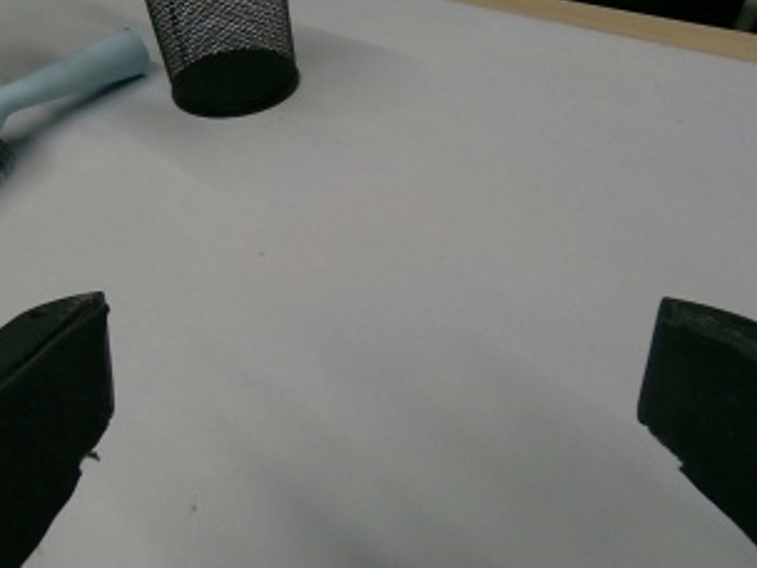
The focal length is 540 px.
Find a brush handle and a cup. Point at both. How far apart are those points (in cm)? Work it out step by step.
Brush handle: at (110, 63), depth ≈ 34.7 cm
Cup: at (217, 8), depth ≈ 28.5 cm
Offset across the image ≈ 8.1 cm
Depth offset = 34.7 - 28.5 = 6.2 cm
Total distance = √(offset across the image² + depth offset²) = √(8.1² + 6.2²) = 10.2 cm
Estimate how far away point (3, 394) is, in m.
0.061
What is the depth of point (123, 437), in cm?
18.3
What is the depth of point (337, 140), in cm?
29.4
